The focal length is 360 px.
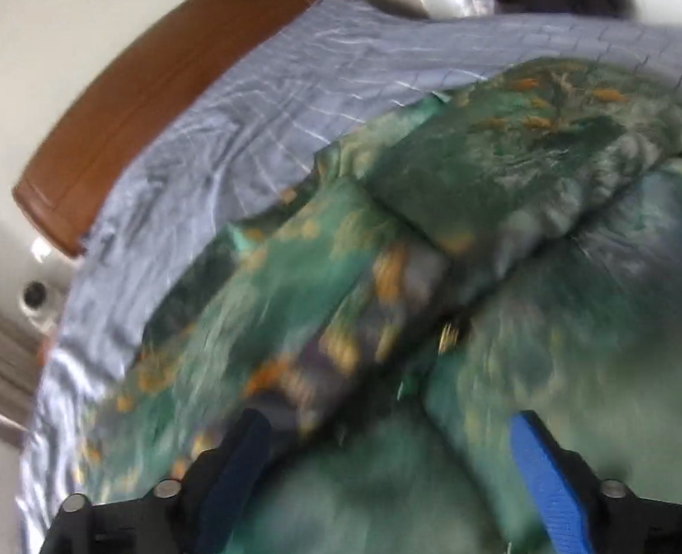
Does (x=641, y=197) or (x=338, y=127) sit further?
(x=338, y=127)

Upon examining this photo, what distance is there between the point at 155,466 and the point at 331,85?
2.443 feet

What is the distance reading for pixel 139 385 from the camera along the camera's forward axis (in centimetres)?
25.3

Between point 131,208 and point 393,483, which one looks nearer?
point 393,483

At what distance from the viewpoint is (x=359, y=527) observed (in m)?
0.134

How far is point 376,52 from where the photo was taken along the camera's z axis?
73.8cm

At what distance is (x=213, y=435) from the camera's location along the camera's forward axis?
174 mm

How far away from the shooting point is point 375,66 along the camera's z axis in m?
0.654

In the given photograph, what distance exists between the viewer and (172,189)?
2.895 ft

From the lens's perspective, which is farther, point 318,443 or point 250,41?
point 250,41

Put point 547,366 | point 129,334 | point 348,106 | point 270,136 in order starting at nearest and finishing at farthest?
point 547,366, point 129,334, point 348,106, point 270,136

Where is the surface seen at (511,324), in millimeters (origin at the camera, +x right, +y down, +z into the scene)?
(78, 21, 152)

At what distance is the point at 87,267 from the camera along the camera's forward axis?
941mm

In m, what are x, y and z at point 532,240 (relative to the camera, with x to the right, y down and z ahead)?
(0.096, -0.021, 0.165)

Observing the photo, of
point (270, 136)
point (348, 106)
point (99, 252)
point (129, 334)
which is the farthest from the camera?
point (99, 252)

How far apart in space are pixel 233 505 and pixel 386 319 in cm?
11.5

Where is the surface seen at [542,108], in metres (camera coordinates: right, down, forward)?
(0.133, -0.122, 0.204)

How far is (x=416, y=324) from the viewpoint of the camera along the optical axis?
17.3cm

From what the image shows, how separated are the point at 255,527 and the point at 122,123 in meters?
1.734

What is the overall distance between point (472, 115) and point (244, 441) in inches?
10.23

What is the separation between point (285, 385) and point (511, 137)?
0.671 ft

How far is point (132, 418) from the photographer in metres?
0.230

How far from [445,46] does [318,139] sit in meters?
0.321
